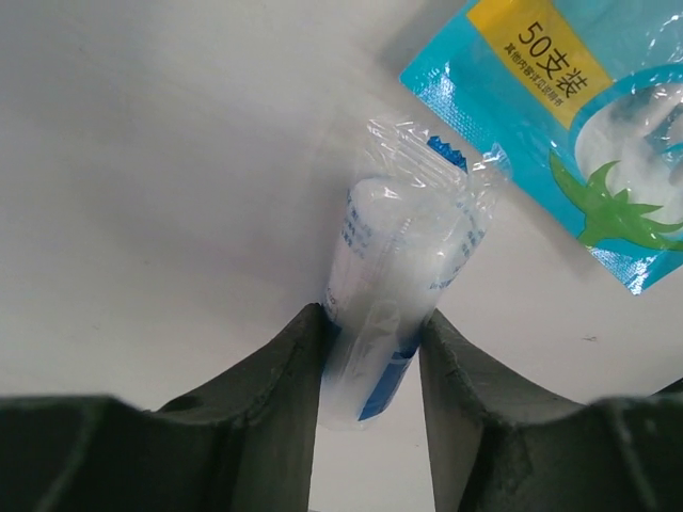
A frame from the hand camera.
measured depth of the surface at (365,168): 12 cm.
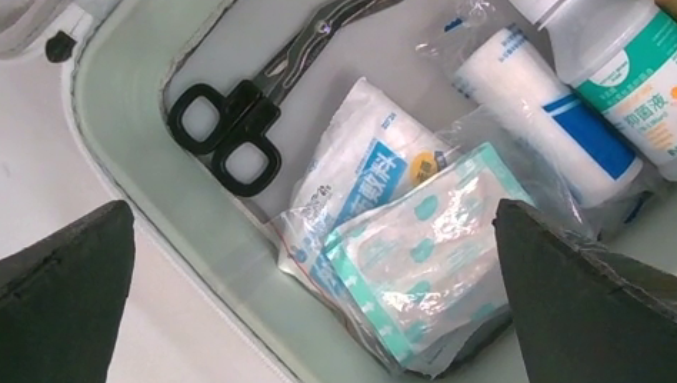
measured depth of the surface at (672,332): 8 cm.
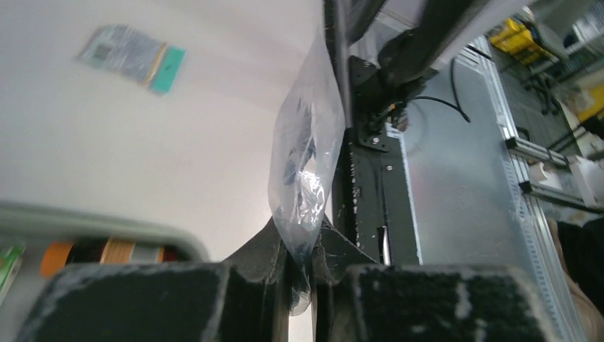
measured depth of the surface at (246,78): 46 cm.
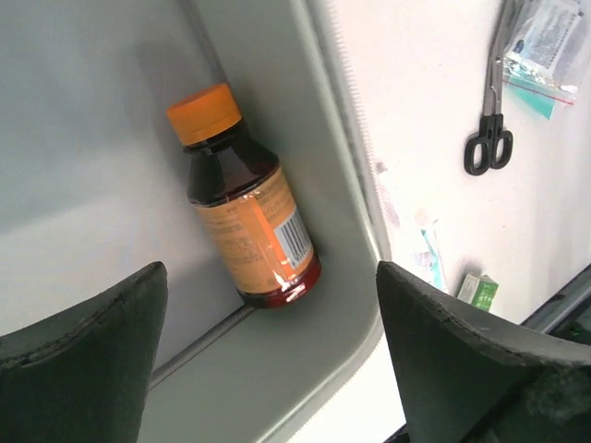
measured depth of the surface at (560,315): 51 cm.
